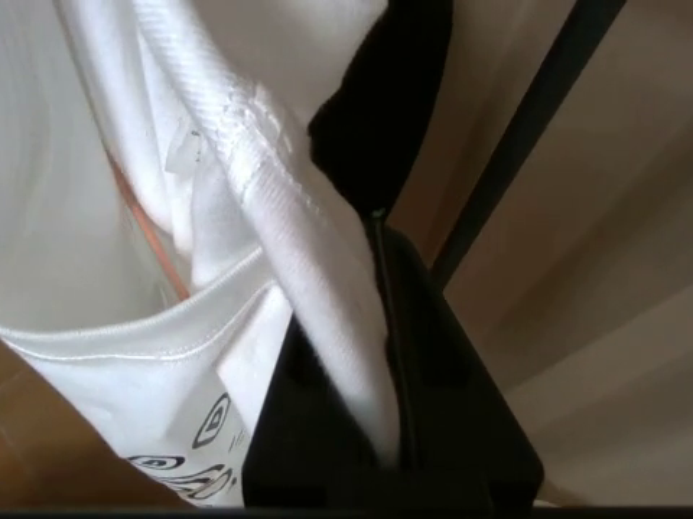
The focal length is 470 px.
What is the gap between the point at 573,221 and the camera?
2.072 ft

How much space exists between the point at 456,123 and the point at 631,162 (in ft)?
0.808

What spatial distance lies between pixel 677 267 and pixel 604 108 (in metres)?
0.203

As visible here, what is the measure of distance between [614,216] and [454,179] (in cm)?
25.5

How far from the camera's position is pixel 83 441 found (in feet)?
3.227

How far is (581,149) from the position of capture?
570mm

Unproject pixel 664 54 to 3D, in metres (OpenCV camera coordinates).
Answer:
(0.303, -0.197, 0.455)

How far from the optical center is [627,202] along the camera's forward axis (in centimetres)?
55.8

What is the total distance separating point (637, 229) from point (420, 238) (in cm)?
40.8

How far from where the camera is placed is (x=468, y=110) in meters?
0.671

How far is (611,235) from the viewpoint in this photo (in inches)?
23.48

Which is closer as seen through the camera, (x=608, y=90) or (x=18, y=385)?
(x=608, y=90)

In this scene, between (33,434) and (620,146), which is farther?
(33,434)

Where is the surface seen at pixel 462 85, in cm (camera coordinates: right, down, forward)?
(16.1, -24.2, 65.5)

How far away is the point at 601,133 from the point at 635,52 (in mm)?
94

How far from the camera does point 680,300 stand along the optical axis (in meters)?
0.572

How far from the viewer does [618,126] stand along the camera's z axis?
52.4 centimetres

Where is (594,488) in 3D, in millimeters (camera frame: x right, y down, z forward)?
(458, 425, 877)

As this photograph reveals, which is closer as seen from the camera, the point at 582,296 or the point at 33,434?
the point at 582,296

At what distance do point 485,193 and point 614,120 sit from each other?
0.307 meters

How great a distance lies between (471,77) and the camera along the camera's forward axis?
0.636m
